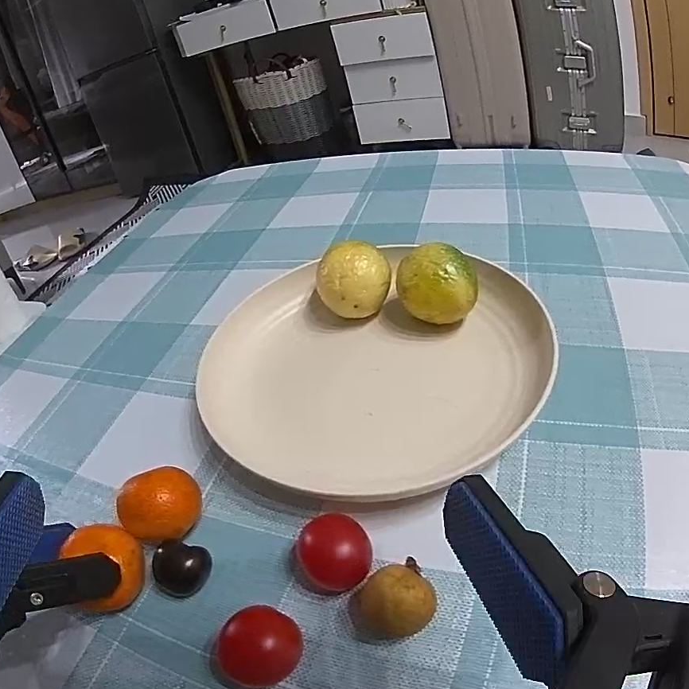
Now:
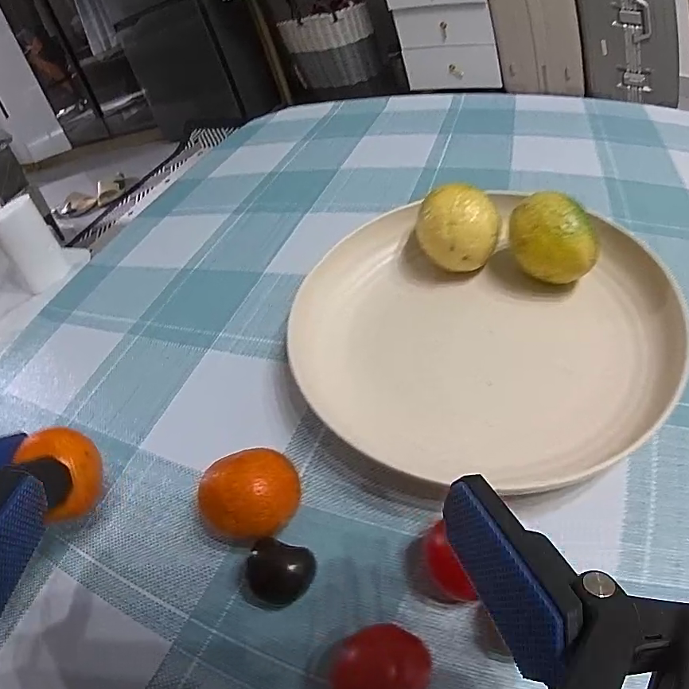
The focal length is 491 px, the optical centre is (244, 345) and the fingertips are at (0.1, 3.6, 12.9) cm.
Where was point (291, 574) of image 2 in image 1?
[188, 568]
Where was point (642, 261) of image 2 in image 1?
[524, 298]
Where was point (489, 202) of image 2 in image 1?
[379, 256]
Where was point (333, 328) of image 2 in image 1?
[239, 371]
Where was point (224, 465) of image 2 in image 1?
[135, 480]
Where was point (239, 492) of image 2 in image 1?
[145, 500]
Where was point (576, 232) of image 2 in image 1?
[453, 277]
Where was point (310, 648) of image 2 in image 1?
[206, 631]
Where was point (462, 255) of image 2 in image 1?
[353, 304]
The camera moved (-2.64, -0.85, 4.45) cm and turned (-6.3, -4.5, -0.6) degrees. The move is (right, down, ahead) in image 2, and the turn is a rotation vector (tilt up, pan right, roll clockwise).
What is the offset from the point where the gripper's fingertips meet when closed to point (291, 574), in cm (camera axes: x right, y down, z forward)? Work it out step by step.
Same point in image 1: (188, 568)
Lens distortion: significant, but it mostly cancels in the depth
With the camera's turn undone = (188, 568) rotated by (6.3, 4.5, 0.6) degrees = (226, 504)
Shift in y = 504 - 574 = -70 px
Pixels from centre = 504 - 345 = 159 px
Depth = (focal length * move down - pixels from centre * move ahead) / shift = (491 * (-0.85) - 159 * 4.45) / (-70) = (-417.35 - 707.55) / (-70) = -1124.9 / (-70) = 16.1 cm
Right of the camera ~ 1.7 cm
Down from the camera ~ 8.2 cm
From the fingertips = (right, down, depth) - fingertips = (1.7, 8.2, 16.1) - (0.1, 3.6, 12.9) = (1.6, 4.6, 3.2) cm
If I closed now, would that point be between the fingertips? no
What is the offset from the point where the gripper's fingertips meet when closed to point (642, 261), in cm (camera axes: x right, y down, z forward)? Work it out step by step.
Same point in image 1: (524, 298)
Lens distortion: too large to triangulate
Depth ~ 19.0 cm
Right of the camera ~ 20.8 cm
Down from the camera ~ -4.4 cm
From the fingertips = (right, down, depth) - fingertips = (20.8, -4.4, 19.0) - (0.1, 3.6, 12.9) = (20.7, -8.0, 6.1) cm
If I closed now, would that point be between the fingertips? no
